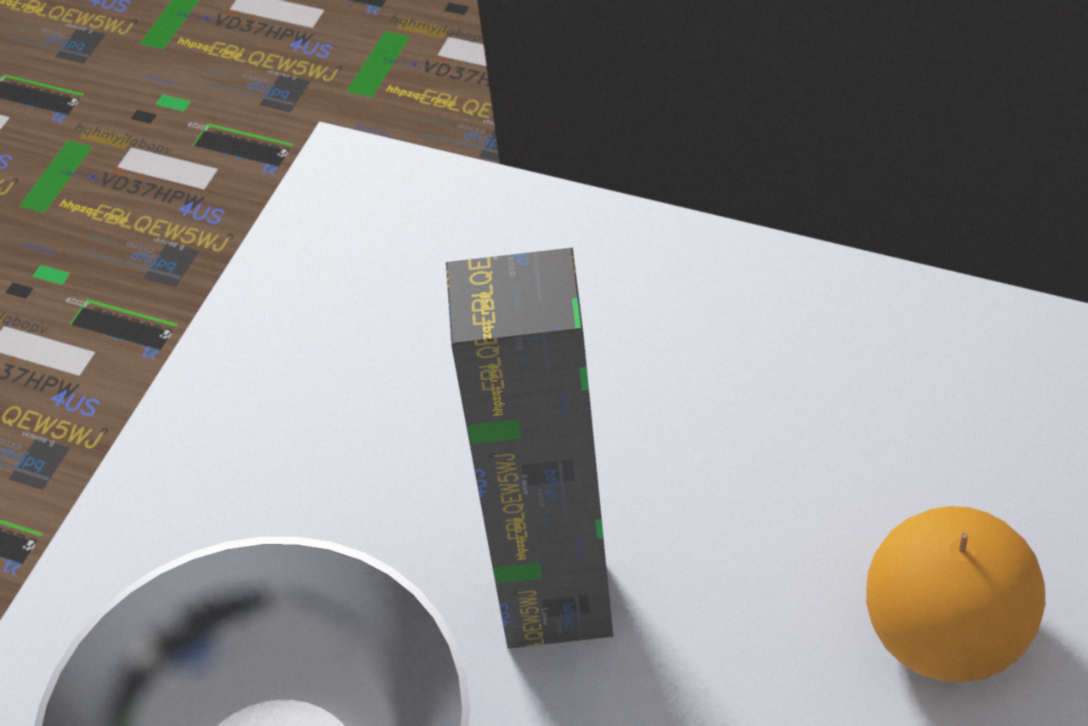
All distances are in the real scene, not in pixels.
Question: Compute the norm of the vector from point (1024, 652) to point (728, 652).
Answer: 11.7 centimetres

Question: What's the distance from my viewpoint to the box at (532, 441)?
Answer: 67.5 centimetres

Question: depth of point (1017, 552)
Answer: 72.8 centimetres

